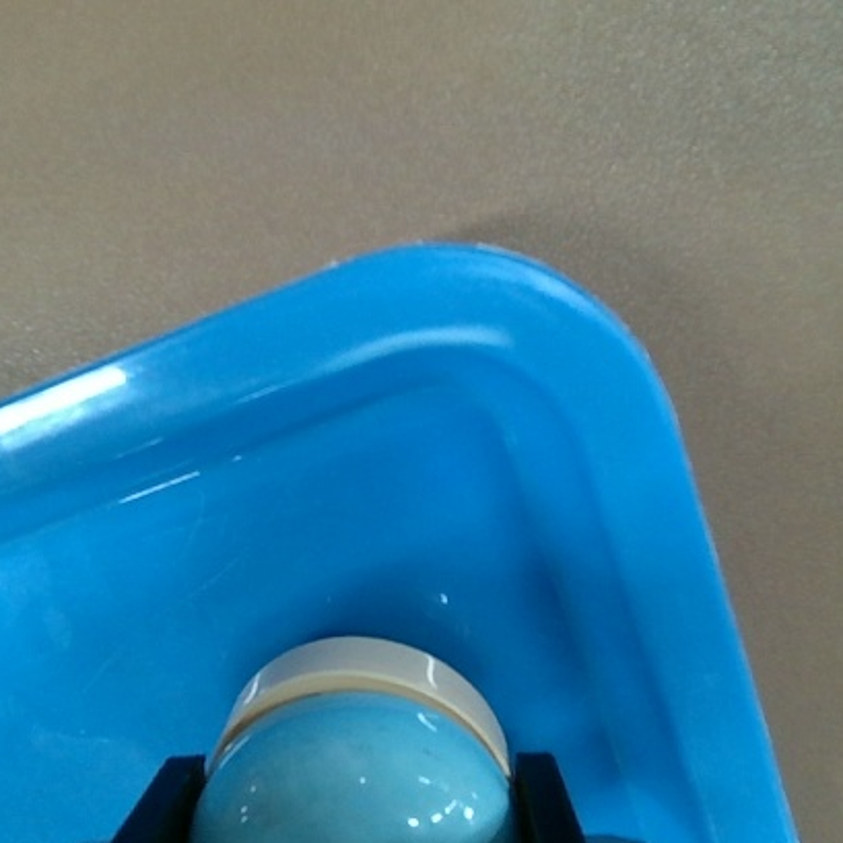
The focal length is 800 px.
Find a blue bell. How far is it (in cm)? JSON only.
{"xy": [359, 792], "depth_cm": 12.4}
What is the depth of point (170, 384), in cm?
11.6
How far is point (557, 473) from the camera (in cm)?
14.9
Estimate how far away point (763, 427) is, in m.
0.147
